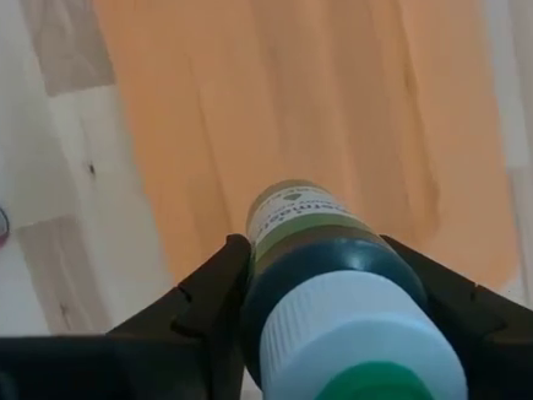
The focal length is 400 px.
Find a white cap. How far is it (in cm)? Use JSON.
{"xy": [348, 320], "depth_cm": 5.7}
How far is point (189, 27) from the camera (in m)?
0.25
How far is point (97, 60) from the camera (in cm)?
24.6
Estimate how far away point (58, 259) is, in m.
0.26
